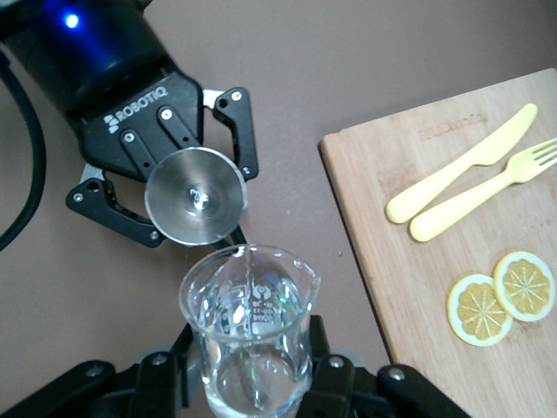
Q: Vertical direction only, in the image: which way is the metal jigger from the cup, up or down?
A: up
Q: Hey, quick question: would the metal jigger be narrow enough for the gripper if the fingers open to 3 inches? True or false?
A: true
